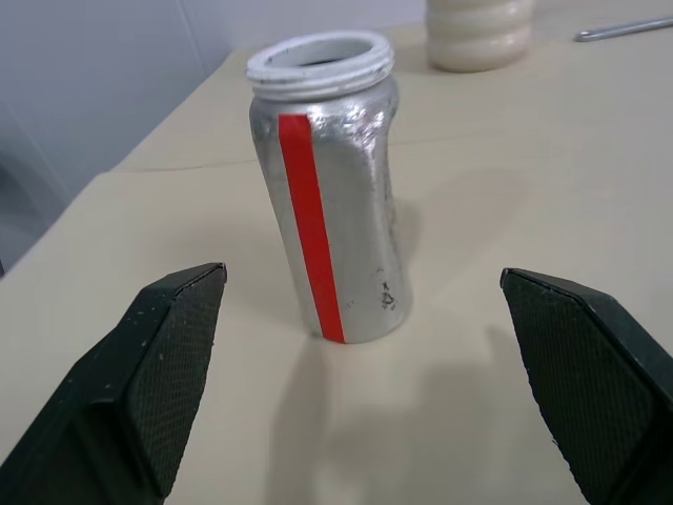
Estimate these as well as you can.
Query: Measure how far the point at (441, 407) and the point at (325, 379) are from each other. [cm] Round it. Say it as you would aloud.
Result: four centimetres
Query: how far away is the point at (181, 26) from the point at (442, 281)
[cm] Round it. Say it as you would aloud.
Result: sixty-eight centimetres
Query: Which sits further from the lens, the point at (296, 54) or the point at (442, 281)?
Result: the point at (442, 281)
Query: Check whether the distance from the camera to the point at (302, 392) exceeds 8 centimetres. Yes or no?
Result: yes
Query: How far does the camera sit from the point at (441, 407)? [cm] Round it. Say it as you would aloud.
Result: thirteen centimetres
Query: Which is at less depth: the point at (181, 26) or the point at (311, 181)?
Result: the point at (311, 181)
